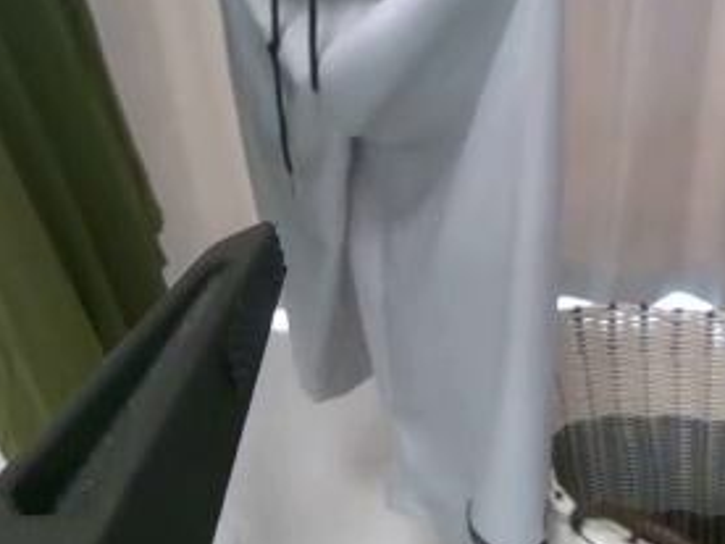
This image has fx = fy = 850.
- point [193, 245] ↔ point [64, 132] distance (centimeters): 91.2
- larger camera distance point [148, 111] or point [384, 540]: point [148, 111]
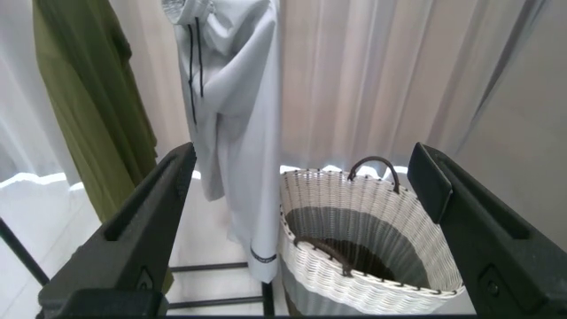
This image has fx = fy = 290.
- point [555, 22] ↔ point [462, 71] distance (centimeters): 37.9
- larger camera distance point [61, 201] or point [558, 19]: point [61, 201]
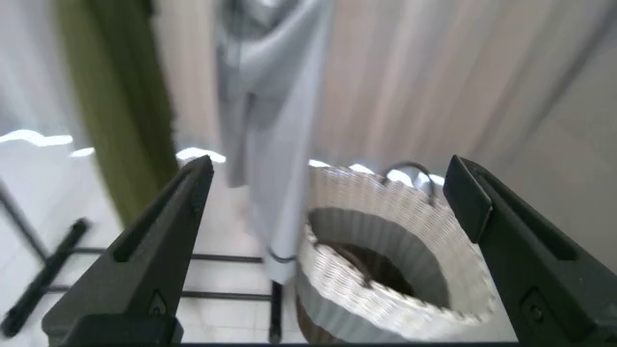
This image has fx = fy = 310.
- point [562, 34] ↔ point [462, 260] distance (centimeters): 110.6
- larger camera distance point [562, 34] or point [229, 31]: point [562, 34]
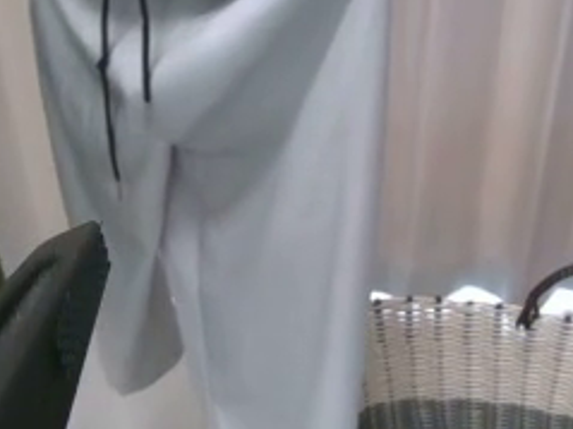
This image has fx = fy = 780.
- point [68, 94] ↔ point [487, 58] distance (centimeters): 87.9
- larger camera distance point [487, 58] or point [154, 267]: point [487, 58]
